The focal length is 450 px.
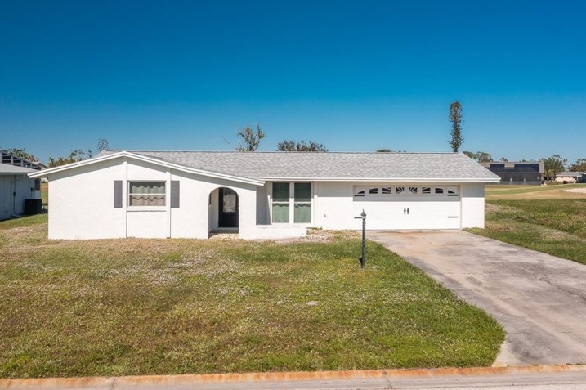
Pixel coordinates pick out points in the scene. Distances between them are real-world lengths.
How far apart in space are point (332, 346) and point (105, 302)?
4.26 meters

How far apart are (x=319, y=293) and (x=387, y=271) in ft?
8.29

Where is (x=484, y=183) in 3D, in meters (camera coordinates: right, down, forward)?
(8.42, -0.50, 19.29)

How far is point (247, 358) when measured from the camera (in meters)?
5.35

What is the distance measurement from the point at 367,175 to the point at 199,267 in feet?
32.6

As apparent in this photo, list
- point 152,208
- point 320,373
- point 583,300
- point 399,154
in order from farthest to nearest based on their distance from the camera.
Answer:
point 399,154
point 152,208
point 583,300
point 320,373

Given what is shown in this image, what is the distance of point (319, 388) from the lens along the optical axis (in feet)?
15.3

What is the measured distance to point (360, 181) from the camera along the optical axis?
732 inches

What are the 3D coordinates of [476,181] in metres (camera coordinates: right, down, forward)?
(7.86, -0.56, 18.74)

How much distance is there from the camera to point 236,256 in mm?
12160

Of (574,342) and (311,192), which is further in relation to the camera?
(311,192)

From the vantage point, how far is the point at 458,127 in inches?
2727

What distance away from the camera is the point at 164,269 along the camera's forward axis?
34.5 ft

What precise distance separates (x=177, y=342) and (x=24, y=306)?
3.34 metres

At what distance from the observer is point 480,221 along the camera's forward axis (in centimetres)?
1904

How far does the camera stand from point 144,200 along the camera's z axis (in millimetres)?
16112

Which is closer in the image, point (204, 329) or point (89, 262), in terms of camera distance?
point (204, 329)

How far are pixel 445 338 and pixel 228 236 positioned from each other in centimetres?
1119

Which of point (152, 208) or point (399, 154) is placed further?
point (399, 154)

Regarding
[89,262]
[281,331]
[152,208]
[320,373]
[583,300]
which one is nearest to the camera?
[320,373]

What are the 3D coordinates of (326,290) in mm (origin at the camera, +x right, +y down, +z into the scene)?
(631, 1791, 8328)

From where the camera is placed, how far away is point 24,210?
25724mm

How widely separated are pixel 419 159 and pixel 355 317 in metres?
15.9
